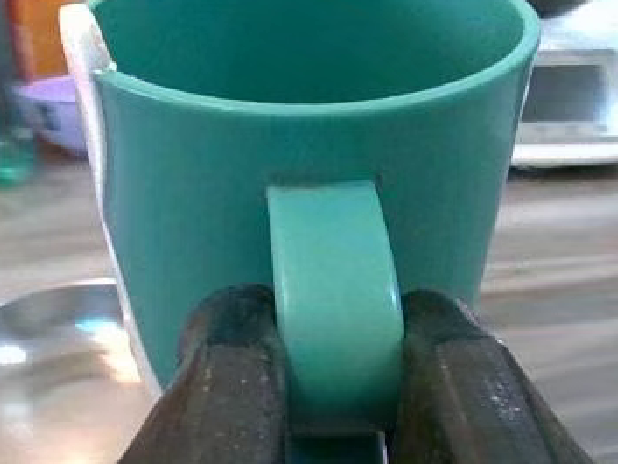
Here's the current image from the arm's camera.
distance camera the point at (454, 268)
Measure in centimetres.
12.3 centimetres
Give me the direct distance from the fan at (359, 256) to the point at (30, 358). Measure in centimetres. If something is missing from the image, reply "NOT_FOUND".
NOT_FOUND
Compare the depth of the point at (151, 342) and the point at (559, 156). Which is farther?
the point at (559, 156)
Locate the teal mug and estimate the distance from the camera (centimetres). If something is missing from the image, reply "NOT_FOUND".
(310, 160), 9.4 centimetres
